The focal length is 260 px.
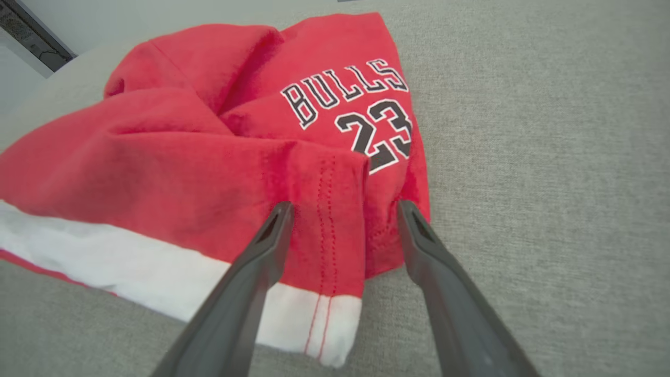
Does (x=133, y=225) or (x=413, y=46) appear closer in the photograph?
(x=133, y=225)

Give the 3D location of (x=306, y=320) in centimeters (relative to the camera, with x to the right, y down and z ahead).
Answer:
(-1.0, 5.3, 10.4)

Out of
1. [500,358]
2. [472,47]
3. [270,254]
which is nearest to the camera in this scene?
[500,358]

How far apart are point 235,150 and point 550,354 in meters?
0.148

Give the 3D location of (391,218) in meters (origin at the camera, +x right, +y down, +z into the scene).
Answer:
(0.025, 0.013, 0.109)

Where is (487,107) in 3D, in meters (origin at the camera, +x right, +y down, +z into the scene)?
(0.098, -0.050, 0.161)

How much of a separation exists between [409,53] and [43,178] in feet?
0.796

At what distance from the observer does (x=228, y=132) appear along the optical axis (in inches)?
4.31

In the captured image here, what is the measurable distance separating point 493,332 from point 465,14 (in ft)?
0.875

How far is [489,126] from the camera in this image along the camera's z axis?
154mm

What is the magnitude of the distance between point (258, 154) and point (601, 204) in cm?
16.1

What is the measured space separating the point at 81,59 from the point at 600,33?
0.628 m

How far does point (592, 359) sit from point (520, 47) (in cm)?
19.9

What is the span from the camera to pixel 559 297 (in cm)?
10.6

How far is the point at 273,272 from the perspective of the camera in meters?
0.084

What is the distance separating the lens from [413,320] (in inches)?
4.50

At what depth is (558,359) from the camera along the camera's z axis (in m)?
0.097

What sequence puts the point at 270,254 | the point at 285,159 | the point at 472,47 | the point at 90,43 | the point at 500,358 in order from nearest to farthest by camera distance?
the point at 500,358 → the point at 270,254 → the point at 285,159 → the point at 472,47 → the point at 90,43

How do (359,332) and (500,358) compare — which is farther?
(359,332)

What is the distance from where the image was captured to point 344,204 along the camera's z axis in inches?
3.95

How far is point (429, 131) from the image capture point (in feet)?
0.525

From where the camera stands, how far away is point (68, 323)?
6.07 inches

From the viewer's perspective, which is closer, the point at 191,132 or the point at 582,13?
the point at 191,132
